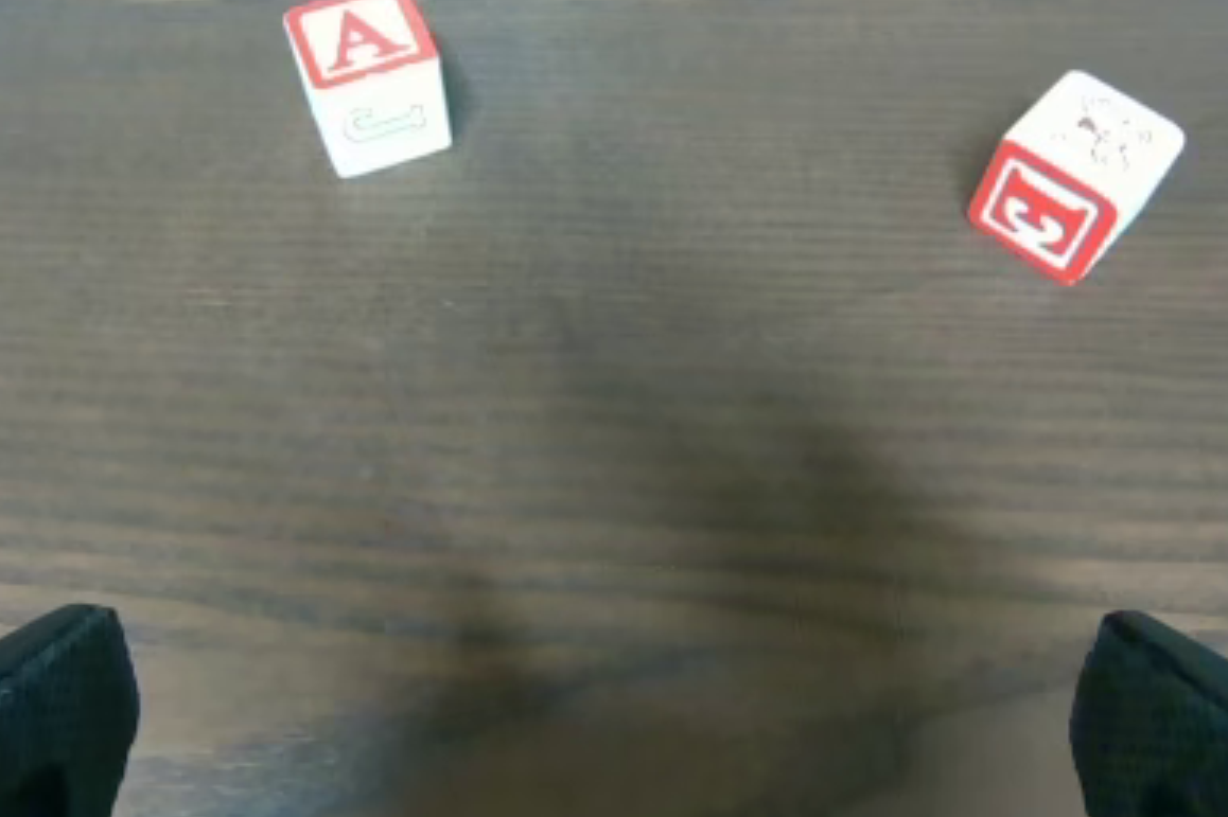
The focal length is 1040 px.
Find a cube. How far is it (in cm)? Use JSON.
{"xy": [1086, 154], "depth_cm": 22.1}
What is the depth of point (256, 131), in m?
0.262
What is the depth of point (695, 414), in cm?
21.9
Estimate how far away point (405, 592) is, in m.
0.197
